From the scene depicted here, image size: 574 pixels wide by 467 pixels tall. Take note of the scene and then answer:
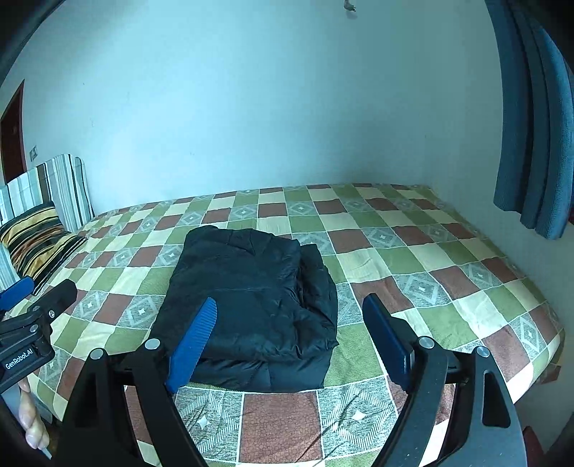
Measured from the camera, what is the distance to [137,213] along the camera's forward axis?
2.816ft

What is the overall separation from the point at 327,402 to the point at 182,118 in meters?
1.081

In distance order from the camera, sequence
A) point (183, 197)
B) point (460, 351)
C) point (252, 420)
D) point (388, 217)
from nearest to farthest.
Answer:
point (252, 420)
point (460, 351)
point (388, 217)
point (183, 197)

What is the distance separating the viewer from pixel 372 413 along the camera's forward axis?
8.16 inches

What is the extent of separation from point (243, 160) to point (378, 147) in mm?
610

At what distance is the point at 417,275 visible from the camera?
17.22 inches

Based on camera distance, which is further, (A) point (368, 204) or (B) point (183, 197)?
(B) point (183, 197)

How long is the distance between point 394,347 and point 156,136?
1134mm

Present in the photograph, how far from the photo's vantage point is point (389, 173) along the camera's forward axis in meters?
0.949

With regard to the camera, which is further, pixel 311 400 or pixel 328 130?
pixel 328 130

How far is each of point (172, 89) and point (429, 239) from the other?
3.830ft

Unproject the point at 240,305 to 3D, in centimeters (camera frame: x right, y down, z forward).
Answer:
(-6.8, 8.9, 28.5)

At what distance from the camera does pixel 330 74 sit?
0.727 m

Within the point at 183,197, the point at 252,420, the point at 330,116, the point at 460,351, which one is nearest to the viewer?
the point at 252,420

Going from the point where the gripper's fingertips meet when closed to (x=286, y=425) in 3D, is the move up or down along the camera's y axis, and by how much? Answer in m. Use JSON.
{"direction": "down", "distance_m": 0.197}

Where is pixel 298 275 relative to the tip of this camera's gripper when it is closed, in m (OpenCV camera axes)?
(0.012, 0.024, 0.244)

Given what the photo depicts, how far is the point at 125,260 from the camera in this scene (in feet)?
1.806

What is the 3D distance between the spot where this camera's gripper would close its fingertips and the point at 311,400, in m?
0.212

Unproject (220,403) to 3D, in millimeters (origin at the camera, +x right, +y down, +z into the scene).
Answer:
(-97, 224, 231)

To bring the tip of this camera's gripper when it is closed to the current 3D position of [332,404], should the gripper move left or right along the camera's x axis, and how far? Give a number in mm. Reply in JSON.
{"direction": "right", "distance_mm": 54}

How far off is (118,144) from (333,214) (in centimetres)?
111.0

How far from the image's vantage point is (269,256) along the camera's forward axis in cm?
38.9

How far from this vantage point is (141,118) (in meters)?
0.757

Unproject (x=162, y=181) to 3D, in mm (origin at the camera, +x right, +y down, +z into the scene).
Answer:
(-628, -285, 926)

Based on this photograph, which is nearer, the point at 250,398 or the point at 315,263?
the point at 250,398

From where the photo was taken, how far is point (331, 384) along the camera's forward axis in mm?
261

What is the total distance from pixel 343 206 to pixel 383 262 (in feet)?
1.056
